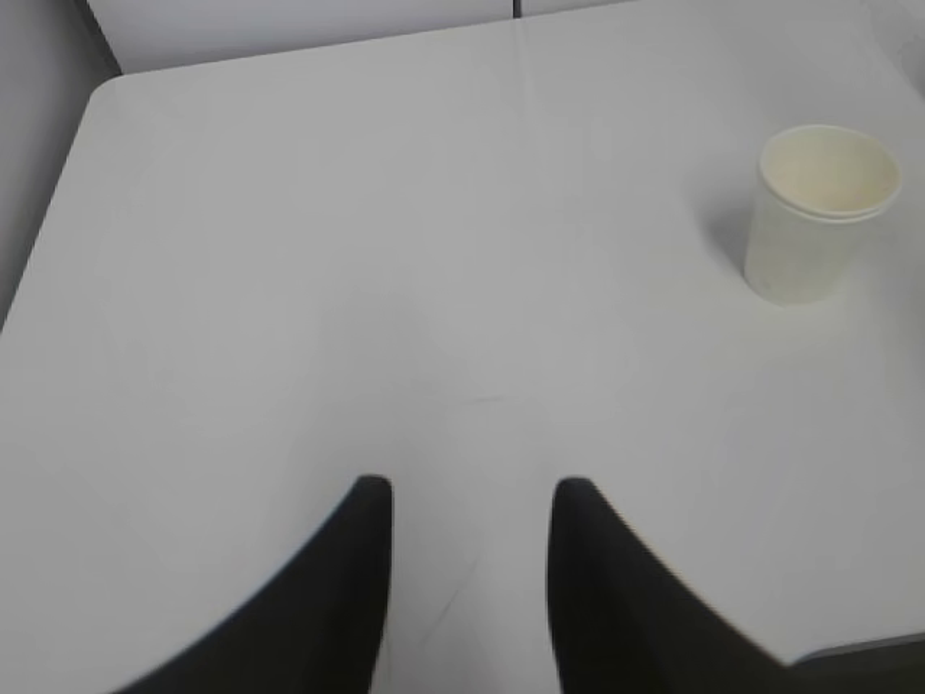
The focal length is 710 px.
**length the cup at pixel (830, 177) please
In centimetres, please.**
That's around 10.0 cm.

